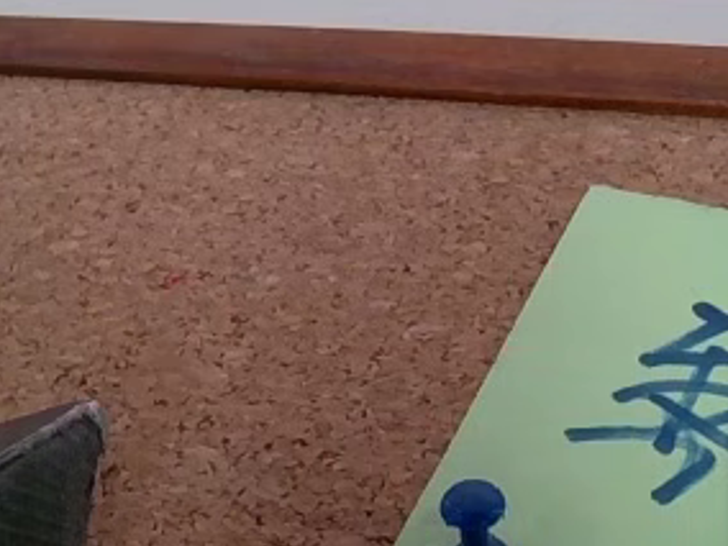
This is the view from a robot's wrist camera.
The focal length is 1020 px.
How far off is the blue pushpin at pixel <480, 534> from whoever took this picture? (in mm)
About 106 millimeters.
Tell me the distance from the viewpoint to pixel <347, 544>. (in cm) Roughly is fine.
About 12 centimeters.
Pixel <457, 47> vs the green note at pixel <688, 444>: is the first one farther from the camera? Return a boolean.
True
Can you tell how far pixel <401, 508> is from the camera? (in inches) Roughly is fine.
About 5 inches.
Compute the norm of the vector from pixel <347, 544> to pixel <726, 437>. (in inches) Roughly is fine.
About 2 inches.
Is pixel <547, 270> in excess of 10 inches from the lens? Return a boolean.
False
